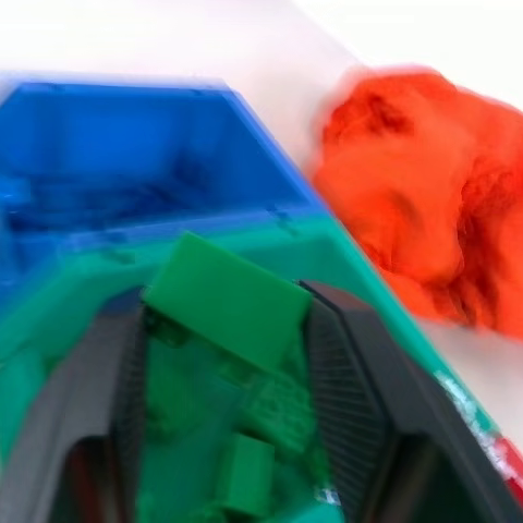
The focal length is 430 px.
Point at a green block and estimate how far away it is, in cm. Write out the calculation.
Position in the image: (224, 299)
Edge pixels: (166, 265), (293, 336)
Span in the image = sqrt((293 - 166)^2 + (336 - 265)^2) = 145 px
Physical span ≈ 2.9 cm
Distance = focal length * physical span / span in the image = 430 * 2.9 / 145 = 8.6 cm
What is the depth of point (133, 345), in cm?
7.3
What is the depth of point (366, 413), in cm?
6.1
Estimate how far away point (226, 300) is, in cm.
8.7
